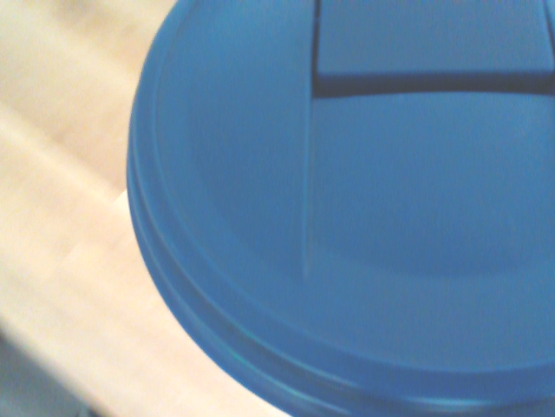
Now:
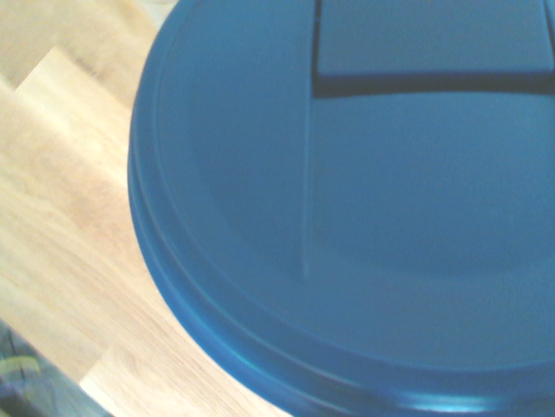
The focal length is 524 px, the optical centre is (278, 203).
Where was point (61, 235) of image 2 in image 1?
[162, 328]
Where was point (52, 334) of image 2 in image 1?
out of view
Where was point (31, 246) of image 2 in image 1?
[132, 339]
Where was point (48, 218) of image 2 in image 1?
[151, 310]
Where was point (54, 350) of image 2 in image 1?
out of view
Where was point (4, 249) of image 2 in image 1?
[105, 342]
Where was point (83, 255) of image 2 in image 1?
[184, 348]
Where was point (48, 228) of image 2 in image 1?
[150, 321]
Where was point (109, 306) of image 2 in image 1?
[210, 402]
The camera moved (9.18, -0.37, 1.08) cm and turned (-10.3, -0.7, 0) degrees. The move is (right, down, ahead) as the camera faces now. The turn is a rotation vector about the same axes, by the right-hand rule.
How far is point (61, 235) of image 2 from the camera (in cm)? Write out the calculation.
In image 1: (162, 328)
Lens distortion: small
Without the rotation = (162, 328) rotated by (10.3, 0.7, 0) degrees = (172, 231)
Parallax in x = 172 - 61 = 111 px
Pixels from centre = 172 - 278 = -106 px
Depth = (focal length · move right - pixels from centre · move ahead) / parallax = (524 · 9.18 - (-106) · 1.08) / 111 = (4810.32 - (-114.48)) / 111 = 4924.8 / 111 = 44.4 cm
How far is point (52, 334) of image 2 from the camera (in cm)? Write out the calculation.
In image 1: out of view, so can't triangulate
Estimated depth ≈ 44.7 cm
